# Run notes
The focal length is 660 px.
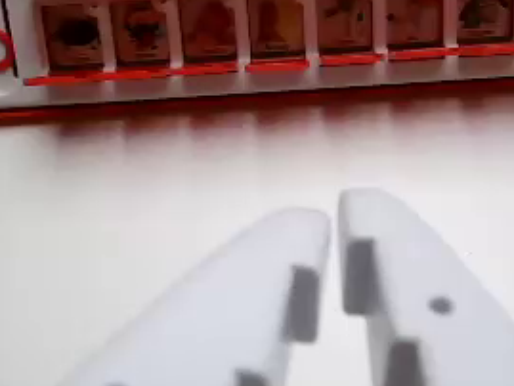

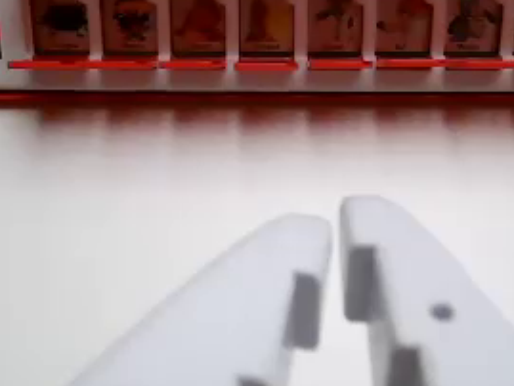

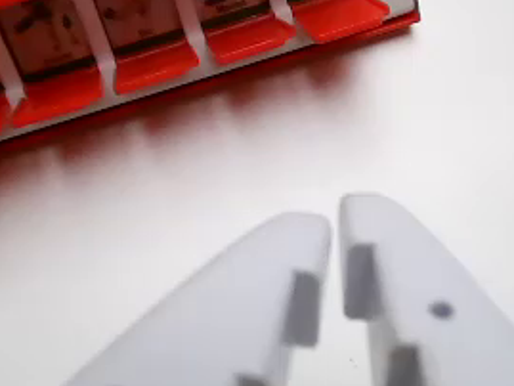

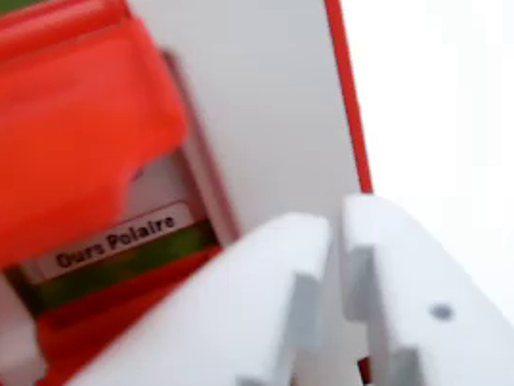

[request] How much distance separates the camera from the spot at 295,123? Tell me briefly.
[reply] Looks like 0.073 metres.
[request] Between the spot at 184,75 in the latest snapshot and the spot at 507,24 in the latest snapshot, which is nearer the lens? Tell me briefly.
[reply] That's the spot at 184,75 in the latest snapshot.
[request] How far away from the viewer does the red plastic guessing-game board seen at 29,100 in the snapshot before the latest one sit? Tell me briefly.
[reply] Roughly 0.218 metres.
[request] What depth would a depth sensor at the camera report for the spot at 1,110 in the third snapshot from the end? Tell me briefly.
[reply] Approximately 0.312 metres.
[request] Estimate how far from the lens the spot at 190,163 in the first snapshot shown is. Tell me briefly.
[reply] I'd estimate 0.299 metres.
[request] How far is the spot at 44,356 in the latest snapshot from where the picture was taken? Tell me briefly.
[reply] I'd say 0.083 metres.
